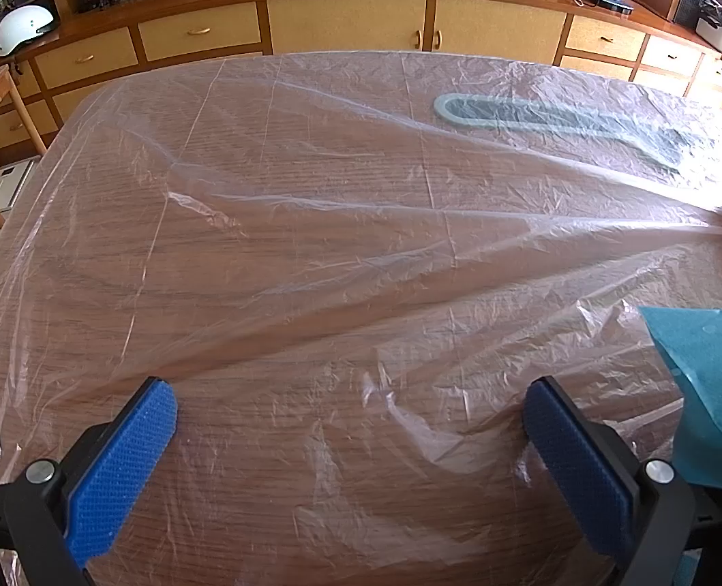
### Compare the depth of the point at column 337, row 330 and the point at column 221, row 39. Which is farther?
Between the point at column 337, row 330 and the point at column 221, row 39, the more distant from the lens is the point at column 221, row 39.

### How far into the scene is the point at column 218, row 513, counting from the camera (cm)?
From where the picture was taken, the point at column 218, row 513 is about 9.6 cm away.

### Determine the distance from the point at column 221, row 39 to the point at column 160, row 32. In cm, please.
The vector from the point at column 221, row 39 to the point at column 160, row 32 has a length of 22.0 cm.

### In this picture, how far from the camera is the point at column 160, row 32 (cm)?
The point at column 160, row 32 sits 108.9 cm from the camera.

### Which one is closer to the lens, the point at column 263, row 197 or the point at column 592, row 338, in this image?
Comparing the point at column 263, row 197 and the point at column 592, row 338, the smaller distance from the camera belongs to the point at column 592, row 338.

